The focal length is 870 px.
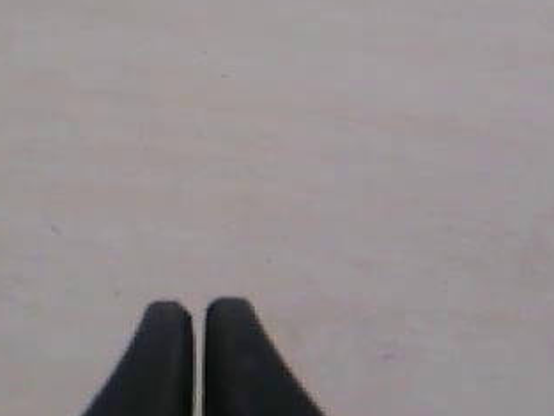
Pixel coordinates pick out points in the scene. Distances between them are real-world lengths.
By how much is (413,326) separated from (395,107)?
0.522ft

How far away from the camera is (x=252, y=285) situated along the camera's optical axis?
0.37 metres

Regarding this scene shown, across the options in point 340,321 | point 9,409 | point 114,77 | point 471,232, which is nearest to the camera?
point 9,409

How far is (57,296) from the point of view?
13.82 inches

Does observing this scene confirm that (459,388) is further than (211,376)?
Yes

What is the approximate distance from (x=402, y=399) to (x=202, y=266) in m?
0.10

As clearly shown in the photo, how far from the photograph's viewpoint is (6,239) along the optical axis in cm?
37.4

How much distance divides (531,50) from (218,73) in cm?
19.5

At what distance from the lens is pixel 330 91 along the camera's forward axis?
0.49m

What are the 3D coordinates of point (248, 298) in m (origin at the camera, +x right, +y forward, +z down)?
(-0.012, 0.361, 0.037)

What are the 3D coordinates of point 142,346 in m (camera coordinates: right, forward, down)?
(-0.016, 0.101, 0.016)

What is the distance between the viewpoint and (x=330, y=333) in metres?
0.35

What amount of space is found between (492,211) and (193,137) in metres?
0.15

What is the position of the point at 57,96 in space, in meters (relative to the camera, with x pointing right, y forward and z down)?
(-0.118, 0.460, -0.060)

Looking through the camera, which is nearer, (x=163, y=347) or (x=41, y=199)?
(x=163, y=347)

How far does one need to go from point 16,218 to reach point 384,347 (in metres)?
0.17

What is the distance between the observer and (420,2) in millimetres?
581

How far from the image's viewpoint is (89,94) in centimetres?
46.4

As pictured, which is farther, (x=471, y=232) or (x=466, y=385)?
(x=471, y=232)

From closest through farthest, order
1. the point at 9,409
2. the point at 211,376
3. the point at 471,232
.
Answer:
the point at 211,376 → the point at 9,409 → the point at 471,232

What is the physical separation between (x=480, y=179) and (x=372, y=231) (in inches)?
2.81

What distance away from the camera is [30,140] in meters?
0.43

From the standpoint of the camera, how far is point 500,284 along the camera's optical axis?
1.254 feet
